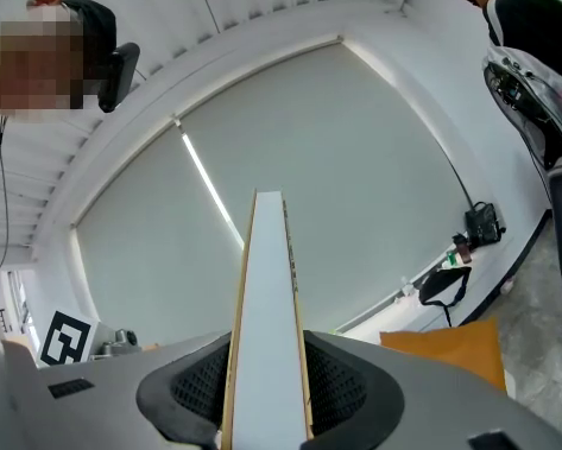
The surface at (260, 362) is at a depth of 7.1cm.
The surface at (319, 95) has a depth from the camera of 121.4cm.
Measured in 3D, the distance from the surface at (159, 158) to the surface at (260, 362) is 166.4cm.
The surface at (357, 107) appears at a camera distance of 118.5cm.
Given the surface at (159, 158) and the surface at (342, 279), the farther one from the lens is the surface at (159, 158).
